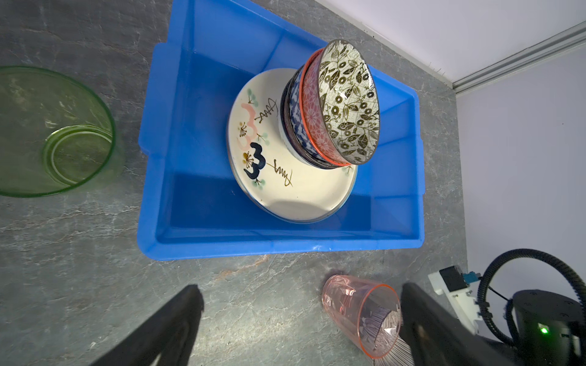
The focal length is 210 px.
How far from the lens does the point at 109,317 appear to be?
0.212 m

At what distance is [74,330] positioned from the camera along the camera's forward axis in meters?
0.200

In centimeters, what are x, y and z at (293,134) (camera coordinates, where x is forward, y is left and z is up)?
(21.7, 0.3, 4.5)

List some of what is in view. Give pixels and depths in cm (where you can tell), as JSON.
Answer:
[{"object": "green cup", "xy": [48, 133]}, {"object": "blue plastic bin", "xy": [222, 247], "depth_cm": 18.0}]

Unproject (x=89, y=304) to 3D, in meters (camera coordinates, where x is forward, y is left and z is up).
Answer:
(0.206, 0.208, -0.116)

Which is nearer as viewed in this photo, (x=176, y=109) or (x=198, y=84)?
(x=176, y=109)

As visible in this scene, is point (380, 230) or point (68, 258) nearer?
point (68, 258)

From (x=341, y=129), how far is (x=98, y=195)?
0.282 m

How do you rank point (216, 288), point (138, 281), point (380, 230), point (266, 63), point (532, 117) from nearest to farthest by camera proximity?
point (138, 281) → point (216, 288) → point (266, 63) → point (380, 230) → point (532, 117)

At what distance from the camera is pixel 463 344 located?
65mm

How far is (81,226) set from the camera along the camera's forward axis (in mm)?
209

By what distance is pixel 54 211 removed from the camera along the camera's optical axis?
0.202 m

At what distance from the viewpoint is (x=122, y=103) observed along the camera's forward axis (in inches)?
9.31

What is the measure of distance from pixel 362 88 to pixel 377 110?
0.101ft

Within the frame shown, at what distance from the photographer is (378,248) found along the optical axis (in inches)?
10.66

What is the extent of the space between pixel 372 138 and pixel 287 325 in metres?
0.275

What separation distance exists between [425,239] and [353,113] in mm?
387

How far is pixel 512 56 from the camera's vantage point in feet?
1.834
